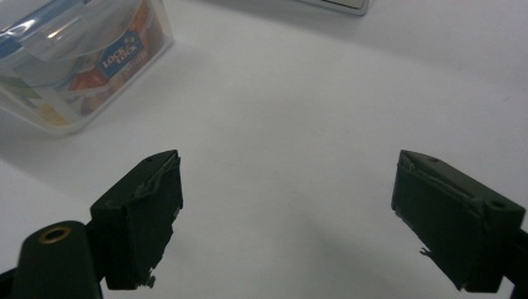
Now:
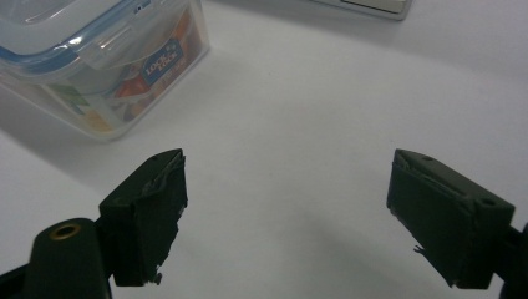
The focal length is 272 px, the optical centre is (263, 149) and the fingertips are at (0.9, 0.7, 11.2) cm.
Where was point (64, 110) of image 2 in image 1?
[12, 102]
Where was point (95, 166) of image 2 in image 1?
[52, 161]
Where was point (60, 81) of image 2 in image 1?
[5, 72]
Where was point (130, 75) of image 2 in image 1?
[84, 67]
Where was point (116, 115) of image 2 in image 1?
[72, 108]
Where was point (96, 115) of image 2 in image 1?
[50, 108]
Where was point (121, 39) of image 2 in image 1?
[71, 29]
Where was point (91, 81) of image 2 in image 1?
[40, 73]
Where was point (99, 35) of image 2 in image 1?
[44, 25]
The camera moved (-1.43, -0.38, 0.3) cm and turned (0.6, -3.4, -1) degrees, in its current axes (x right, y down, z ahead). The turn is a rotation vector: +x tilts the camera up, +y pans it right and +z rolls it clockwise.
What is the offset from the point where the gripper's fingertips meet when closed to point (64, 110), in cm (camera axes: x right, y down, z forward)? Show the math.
Same point in image 1: (12, 102)
Lens distortion: small
With the camera's turn undone = (12, 102) rotated by (-0.6, 3.4, 1) degrees = (42, 103)
Disparity in x = 42 - 64 = -22 px
Pixels from centre = 42 - 263 = -221 px
Depth = (focal length * move right - pixels from centre * move ahead) / disparity = (272 * (-1.43) - (-221) * 0.3) / (-22) = (-388.96 - (-66.3)) / (-22) = -322.66 / (-22) = 14.7 cm
Right of the camera = (x - centre x) * depth / focal length = (64 - 263) * 14.7 / 272 = -10.8 cm
Down from the camera = (y - centre y) * depth / focal length = (110 - 149) * 14.7 / 272 = -2.1 cm
From the fingertips = (right, down, depth) - fingertips = (-10.8, -2.1, 14.7) - (0.9, 0.7, 11.2) = (-11.7, -2.8, 3.5) cm
Between the fingers? no
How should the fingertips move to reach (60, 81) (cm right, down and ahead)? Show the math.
Same point in image 1: (5, 72)
Lens distortion: small
With the camera's turn undone = (5, 72) rotated by (-0.6, 3.4, 1) degrees = (36, 75)
Disparity in x = 36 - 60 = -24 px
Pixels from centre = 36 - 263 = -227 px
Depth = (focal length * move right - pixels from centre * move ahead) / disparity = (272 * (-1.43) - (-227) * 0.3) / (-24) = (-388.96 - (-68.1)) / (-24) = -320.86 / (-24) = 13.4 cm
Right of the camera = (x - centre x) * depth / focal length = (60 - 263) * 13.4 / 272 = -10.0 cm
Down from the camera = (y - centre y) * depth / focal length = (81 - 149) * 13.4 / 272 = -3.4 cm
From the fingertips = (right, down, depth) - fingertips = (-10.0, -3.4, 13.4) - (0.9, 0.7, 11.2) = (-10.9, -4.1, 2.2) cm
Between the fingers? no
